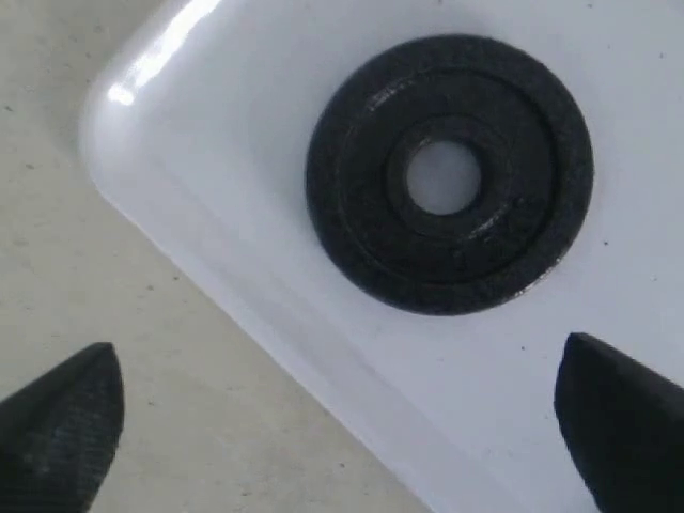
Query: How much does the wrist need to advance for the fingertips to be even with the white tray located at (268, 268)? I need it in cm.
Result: 7.2
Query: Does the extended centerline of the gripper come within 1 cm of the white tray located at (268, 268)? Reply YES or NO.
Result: NO.
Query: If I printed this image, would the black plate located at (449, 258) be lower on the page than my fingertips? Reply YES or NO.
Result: NO.
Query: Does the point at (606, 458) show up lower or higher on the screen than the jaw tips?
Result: Lower.
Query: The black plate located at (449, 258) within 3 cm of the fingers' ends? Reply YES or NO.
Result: NO.
